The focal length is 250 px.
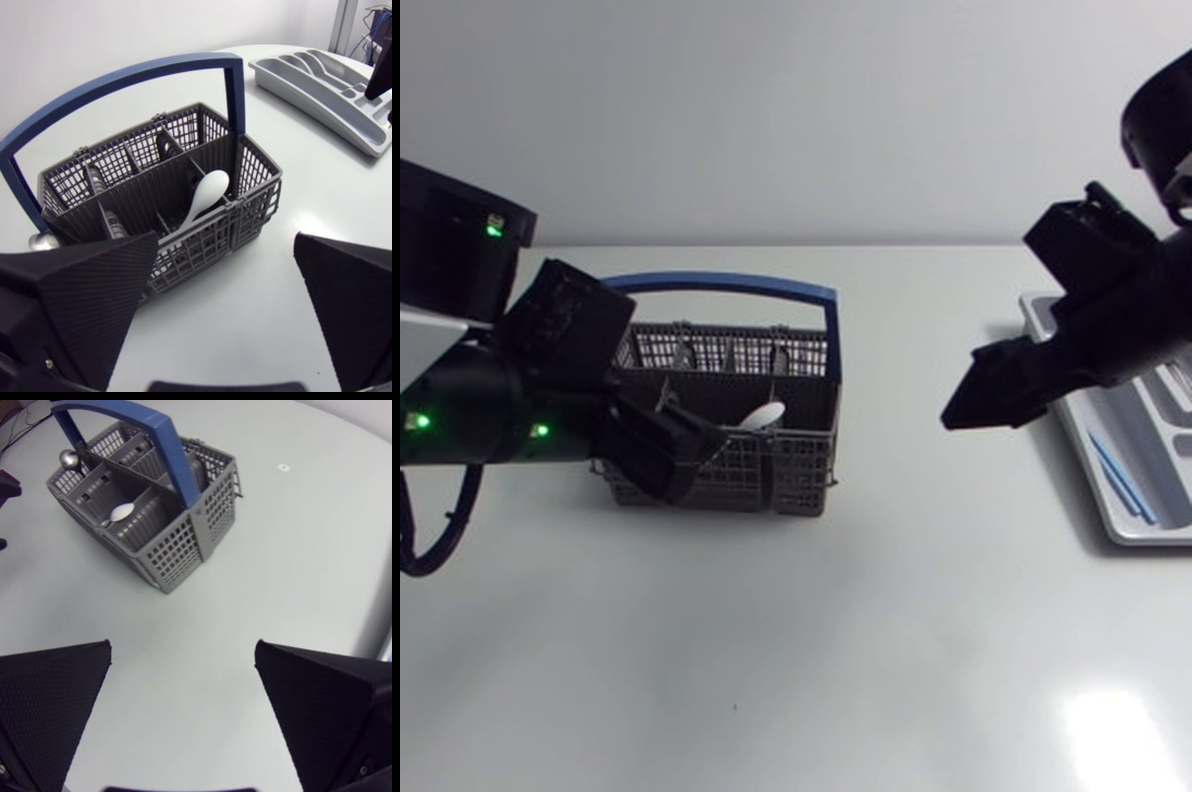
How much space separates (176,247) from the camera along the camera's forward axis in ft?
0.652

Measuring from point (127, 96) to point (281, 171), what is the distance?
459mm

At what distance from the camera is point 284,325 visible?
0.237m

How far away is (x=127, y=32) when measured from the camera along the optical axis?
52.8 cm

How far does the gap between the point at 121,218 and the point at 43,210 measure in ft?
0.279

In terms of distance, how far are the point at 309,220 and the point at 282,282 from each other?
3.95 inches

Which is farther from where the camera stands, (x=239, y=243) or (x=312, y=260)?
(x=239, y=243)

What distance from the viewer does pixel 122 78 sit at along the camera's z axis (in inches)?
5.73

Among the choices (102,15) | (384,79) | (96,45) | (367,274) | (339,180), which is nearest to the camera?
(367,274)

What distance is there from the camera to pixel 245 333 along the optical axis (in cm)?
23.7

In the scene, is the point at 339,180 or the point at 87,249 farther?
the point at 339,180

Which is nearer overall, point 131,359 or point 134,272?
point 134,272

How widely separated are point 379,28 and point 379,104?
2.963ft

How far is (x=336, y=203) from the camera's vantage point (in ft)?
1.067

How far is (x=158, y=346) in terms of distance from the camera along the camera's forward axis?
9.22 inches

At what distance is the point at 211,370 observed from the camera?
215 millimetres

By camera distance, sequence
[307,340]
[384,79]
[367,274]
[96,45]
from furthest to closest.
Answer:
[96,45] > [307,340] > [384,79] > [367,274]

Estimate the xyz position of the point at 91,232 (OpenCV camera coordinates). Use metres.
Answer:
(-0.107, 0.038, 0.234)

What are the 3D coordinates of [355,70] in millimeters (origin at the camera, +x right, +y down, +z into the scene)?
(432, -344, 510)

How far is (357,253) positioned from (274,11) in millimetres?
1002

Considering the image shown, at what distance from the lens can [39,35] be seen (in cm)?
39.4

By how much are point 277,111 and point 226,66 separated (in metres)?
0.331

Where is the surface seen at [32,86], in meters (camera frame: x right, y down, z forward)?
(-0.416, -0.255, 0.468)
